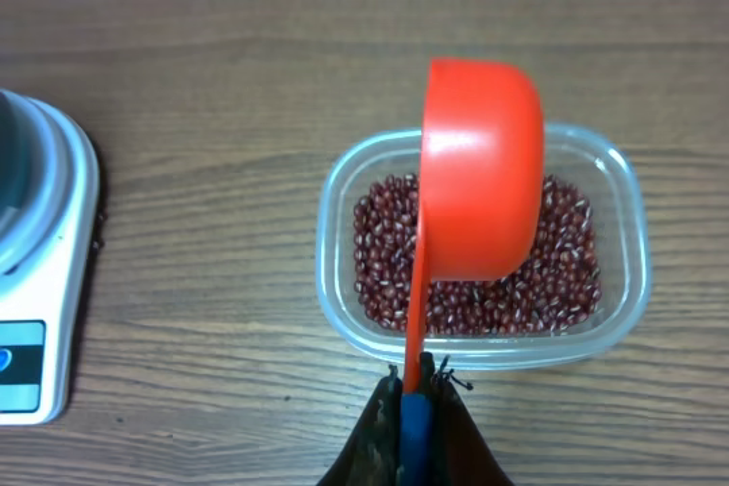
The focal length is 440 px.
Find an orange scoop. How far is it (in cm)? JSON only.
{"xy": [481, 150], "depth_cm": 9.9}
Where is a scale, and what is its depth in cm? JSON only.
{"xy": [49, 169], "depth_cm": 27.8}
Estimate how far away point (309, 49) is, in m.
0.33
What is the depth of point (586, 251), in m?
0.24
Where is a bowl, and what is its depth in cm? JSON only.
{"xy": [583, 159], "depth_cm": 22.9}
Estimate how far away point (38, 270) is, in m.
0.28
